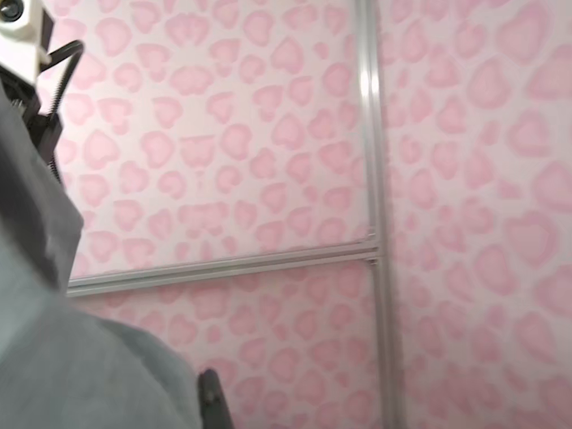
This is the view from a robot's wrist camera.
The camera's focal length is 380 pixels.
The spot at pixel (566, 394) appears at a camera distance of 0.624 m.
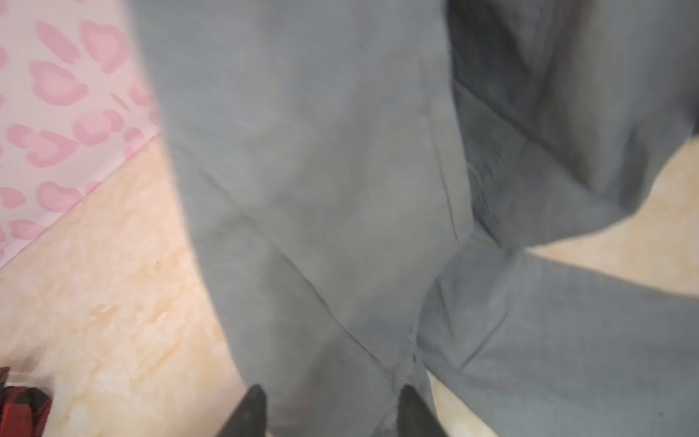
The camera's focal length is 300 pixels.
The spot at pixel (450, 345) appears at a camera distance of 0.247 m.
